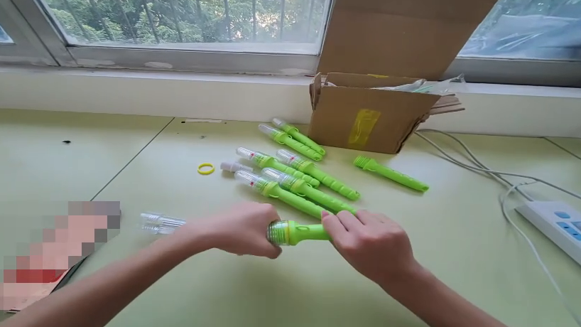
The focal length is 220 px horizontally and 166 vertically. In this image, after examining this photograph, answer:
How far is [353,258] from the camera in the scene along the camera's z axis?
0.872ft

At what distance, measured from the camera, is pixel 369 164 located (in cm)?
46.2

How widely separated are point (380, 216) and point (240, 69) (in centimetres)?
50.7

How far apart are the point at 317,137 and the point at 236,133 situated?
19.7cm

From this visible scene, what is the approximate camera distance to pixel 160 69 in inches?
20.31

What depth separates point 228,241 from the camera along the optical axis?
231 millimetres

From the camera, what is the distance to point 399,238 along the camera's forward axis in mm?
261

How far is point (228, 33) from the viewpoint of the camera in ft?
14.578

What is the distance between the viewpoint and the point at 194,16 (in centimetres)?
390.5

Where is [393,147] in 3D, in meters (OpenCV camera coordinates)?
(0.224, -0.051, 0.505)

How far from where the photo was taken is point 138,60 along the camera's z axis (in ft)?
1.608

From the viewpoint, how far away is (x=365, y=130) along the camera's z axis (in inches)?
18.73

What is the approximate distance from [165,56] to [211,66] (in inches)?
4.50

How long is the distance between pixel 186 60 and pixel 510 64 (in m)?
0.818

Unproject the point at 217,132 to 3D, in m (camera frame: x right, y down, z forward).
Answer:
(-0.184, -0.103, 0.539)

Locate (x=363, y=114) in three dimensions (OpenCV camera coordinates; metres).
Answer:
(0.147, -0.131, 0.448)
